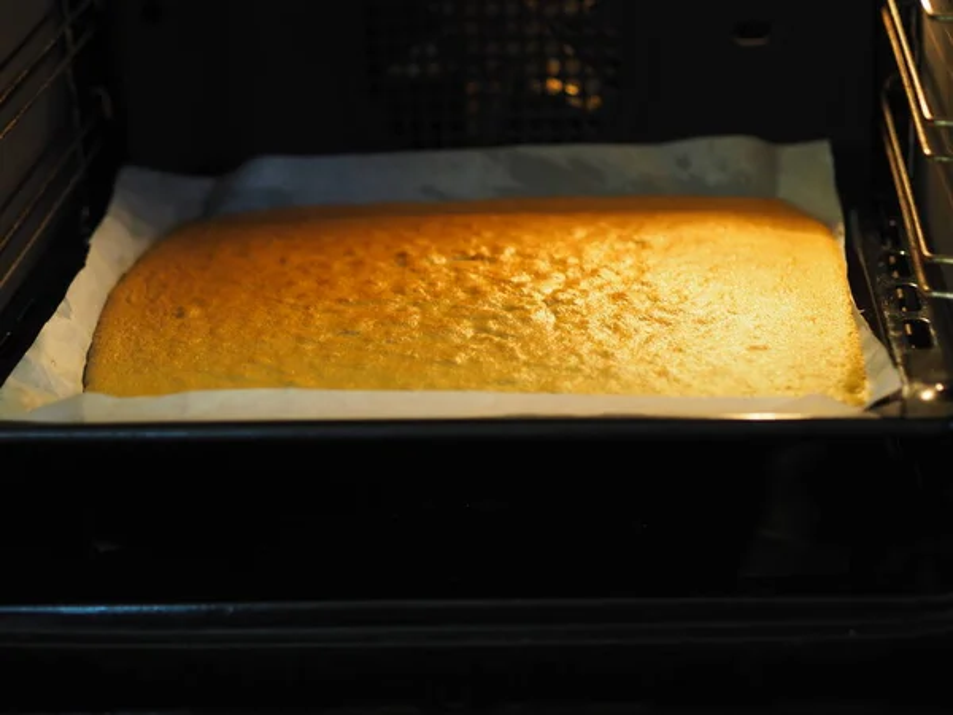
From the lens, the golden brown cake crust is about 104.1 cm away.
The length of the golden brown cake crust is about 37.0 cm.
